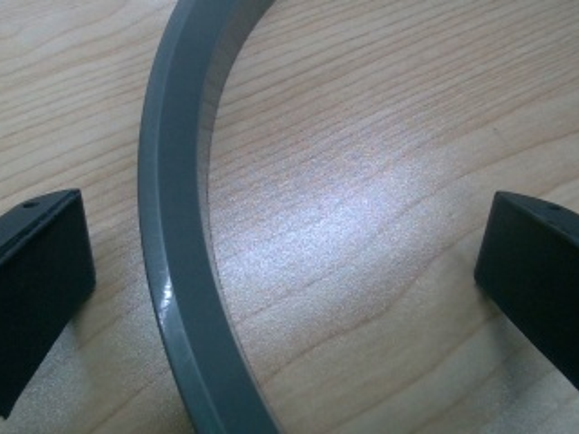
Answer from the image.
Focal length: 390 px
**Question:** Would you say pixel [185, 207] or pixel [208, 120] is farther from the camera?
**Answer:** Pixel [208, 120]

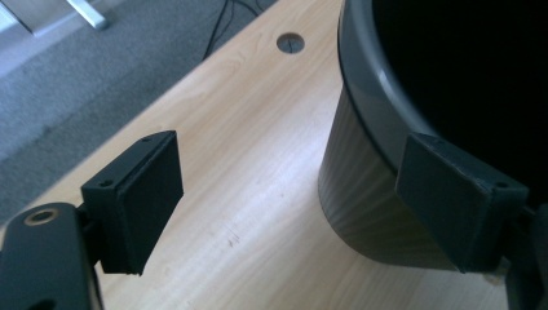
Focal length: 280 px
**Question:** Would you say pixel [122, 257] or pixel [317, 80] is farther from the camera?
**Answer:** Pixel [317, 80]

